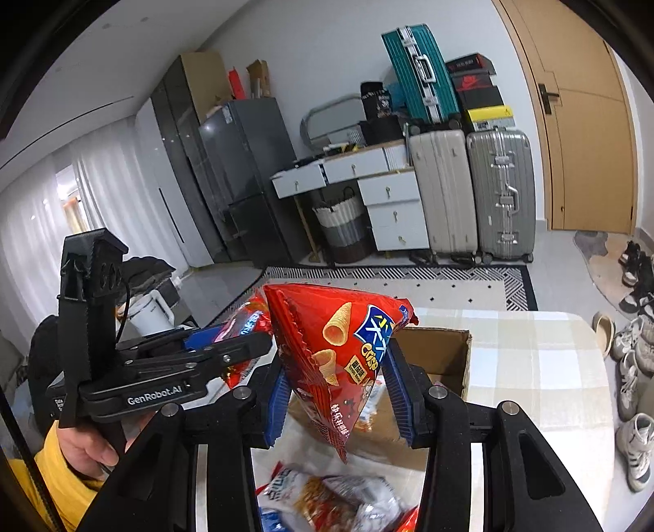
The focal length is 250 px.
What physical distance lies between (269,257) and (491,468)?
7.806 feet

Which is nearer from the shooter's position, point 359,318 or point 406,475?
point 359,318

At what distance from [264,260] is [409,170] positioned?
160.7 cm

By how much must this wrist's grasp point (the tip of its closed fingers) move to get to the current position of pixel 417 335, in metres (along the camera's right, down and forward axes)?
(0.108, 0.035, 0.206)

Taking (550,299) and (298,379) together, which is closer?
(298,379)

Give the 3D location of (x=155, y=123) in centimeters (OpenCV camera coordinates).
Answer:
(-223.1, -194.4, 195.0)

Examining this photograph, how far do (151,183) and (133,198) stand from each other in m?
0.330

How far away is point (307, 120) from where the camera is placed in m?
1.793

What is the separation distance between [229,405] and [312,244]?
2111 millimetres

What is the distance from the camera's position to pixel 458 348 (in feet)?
1.027

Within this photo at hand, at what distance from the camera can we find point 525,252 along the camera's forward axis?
48.01 inches

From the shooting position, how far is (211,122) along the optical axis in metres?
1.632

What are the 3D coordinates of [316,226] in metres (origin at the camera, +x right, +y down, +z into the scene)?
(-0.186, -0.488, 2.072)

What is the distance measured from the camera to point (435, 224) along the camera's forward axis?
143.9cm

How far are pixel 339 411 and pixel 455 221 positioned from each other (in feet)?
4.929

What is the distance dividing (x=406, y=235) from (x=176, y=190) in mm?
2711

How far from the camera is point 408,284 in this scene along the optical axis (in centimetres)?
150.0

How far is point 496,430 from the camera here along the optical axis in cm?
6.0

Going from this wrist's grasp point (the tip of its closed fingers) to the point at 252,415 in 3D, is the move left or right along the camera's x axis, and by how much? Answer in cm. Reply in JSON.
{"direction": "left", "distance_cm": 2.9}

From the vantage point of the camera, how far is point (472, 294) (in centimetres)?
124.1

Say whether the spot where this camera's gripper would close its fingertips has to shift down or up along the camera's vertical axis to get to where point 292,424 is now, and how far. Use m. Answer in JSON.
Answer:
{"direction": "down", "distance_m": 0.200}

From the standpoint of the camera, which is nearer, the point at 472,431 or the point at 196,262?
the point at 472,431

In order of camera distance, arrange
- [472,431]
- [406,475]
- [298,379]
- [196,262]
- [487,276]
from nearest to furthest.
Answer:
1. [472,431]
2. [298,379]
3. [406,475]
4. [487,276]
5. [196,262]

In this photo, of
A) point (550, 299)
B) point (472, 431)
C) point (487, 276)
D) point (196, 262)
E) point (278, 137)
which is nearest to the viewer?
point (472, 431)

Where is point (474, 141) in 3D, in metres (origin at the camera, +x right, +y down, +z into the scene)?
(0.712, -0.750, 1.029)

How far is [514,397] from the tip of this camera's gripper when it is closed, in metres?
0.327

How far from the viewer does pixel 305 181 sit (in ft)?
5.399
